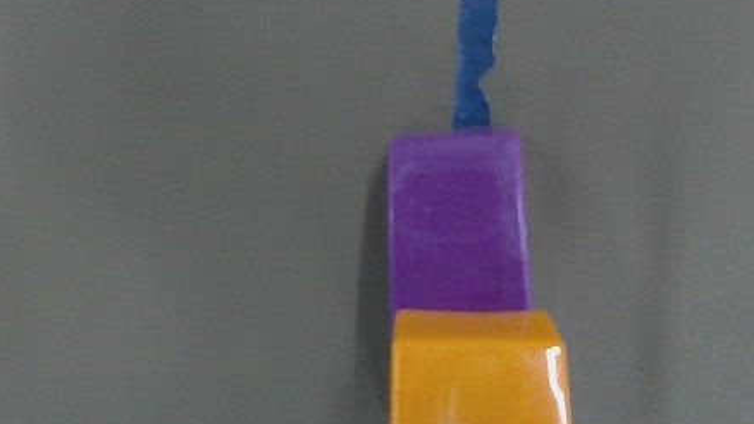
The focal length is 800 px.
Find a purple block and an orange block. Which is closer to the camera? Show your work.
Purple block: pixel (453, 185), depth ≈ 19.0 cm
Orange block: pixel (481, 388), depth ≈ 14.0 cm
Compare the depths: 14.0 < 19.0
Answer: orange block
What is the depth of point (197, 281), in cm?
21.6
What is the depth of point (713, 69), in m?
0.199
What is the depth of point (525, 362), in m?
0.140
